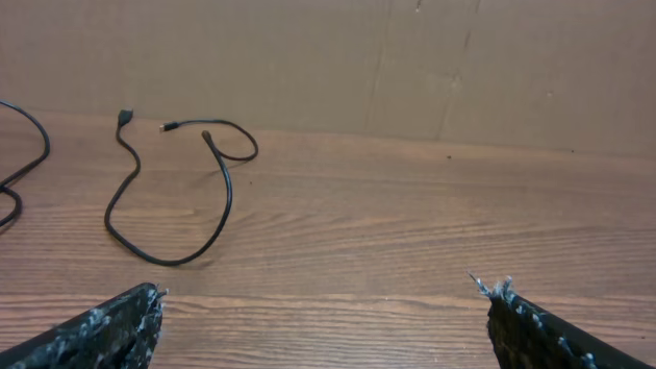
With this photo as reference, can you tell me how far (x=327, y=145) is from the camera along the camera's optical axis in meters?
0.576

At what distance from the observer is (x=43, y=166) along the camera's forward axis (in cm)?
42.2

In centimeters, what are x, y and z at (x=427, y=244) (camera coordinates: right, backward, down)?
(11.4, -38.7, 6.9)

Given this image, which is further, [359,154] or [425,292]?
[359,154]

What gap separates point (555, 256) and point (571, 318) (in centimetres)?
9.4

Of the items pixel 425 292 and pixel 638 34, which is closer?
pixel 425 292

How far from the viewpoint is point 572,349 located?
6.5 centimetres

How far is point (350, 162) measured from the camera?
53.4 cm

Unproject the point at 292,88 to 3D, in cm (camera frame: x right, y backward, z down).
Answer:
(-6.2, -58.4, -16.6)

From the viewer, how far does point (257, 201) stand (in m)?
0.417

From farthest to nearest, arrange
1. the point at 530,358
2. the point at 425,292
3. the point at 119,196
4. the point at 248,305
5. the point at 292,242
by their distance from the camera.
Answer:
1. the point at 119,196
2. the point at 292,242
3. the point at 425,292
4. the point at 248,305
5. the point at 530,358

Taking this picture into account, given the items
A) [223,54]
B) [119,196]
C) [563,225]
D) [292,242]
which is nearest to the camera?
[292,242]

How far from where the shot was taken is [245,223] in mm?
380

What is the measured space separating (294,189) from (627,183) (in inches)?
23.50

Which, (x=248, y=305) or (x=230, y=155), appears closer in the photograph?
(x=248, y=305)

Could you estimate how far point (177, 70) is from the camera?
552 millimetres

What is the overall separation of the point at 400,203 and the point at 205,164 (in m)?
0.275

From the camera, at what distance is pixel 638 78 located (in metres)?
0.634

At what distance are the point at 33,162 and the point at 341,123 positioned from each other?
44.9 cm

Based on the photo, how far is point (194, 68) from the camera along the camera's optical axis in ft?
1.814

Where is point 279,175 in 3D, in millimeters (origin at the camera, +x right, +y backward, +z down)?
(-67, -474, -12)

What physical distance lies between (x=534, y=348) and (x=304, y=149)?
0.495 m

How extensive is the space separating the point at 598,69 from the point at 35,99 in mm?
986
